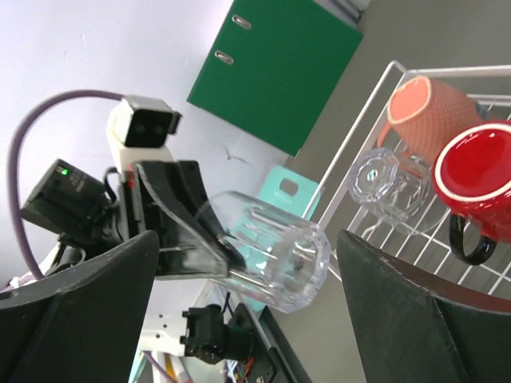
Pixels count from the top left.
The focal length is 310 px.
What direction should the gripper shift laterally to get closer to the red mug @ (471, 177)? -> Right.
Would the pink mug @ (428, 112) need to move right to be level horizontally with the gripper, the gripper staying put? -> No.
Relative to the photo, should the red mug @ (471, 177) be pushed down or up so it arrives at the pink mug @ (428, 112)? -> Up.
